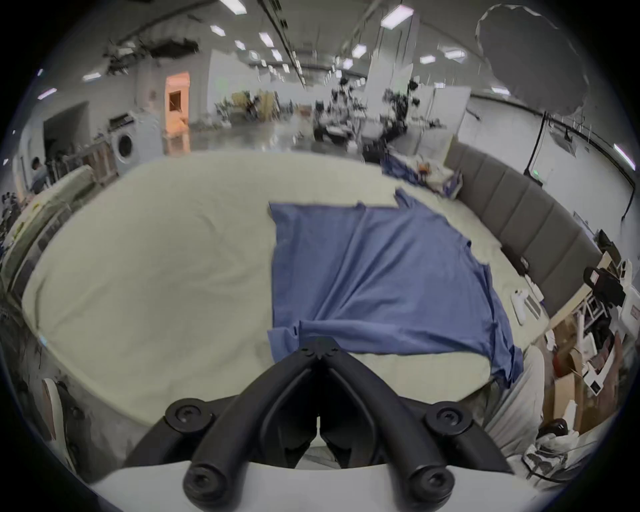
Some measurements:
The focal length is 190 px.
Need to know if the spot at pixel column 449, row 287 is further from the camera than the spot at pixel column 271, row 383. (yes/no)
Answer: Yes
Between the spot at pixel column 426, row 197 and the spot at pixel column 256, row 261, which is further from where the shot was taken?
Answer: The spot at pixel column 426, row 197
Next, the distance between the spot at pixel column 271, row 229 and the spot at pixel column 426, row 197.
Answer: Roughly 73.3 cm
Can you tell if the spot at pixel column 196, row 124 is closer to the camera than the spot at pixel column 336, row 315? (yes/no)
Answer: No
